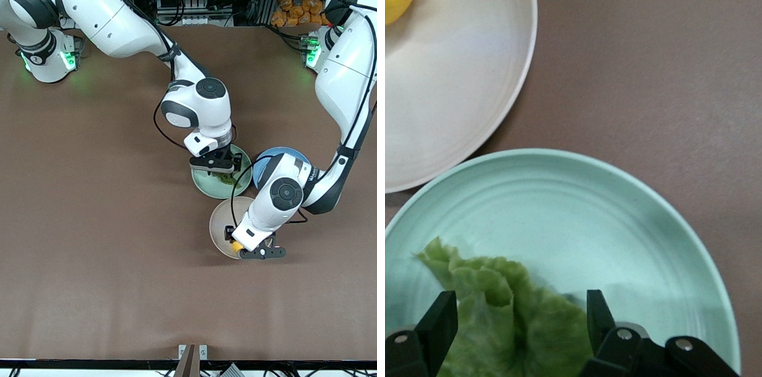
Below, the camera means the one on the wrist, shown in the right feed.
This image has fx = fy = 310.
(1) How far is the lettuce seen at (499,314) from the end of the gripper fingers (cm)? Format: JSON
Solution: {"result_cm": 1.5}
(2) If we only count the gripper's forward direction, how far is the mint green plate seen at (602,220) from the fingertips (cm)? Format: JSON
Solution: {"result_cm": 0.8}
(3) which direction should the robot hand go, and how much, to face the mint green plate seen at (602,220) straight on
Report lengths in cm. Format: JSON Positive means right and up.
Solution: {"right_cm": 4.4, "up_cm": 4.2}
